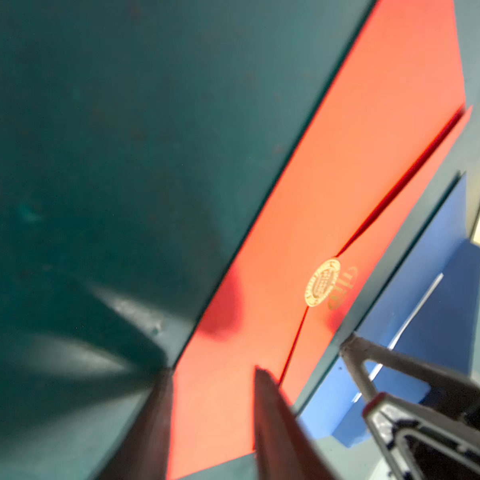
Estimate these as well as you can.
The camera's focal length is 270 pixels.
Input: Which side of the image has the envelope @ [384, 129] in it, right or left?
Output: Right.
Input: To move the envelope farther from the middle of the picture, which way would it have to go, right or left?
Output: Right.
